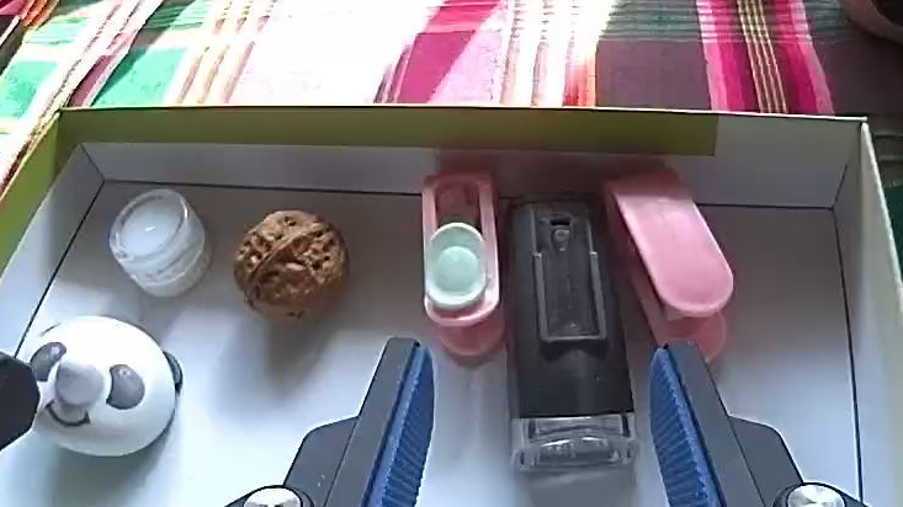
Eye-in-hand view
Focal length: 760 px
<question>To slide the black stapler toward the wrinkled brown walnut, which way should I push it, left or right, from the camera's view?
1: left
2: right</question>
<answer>1</answer>
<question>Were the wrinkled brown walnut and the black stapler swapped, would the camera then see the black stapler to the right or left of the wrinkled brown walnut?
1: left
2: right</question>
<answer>1</answer>
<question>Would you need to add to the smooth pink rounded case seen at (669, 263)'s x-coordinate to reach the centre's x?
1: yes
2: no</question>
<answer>2</answer>
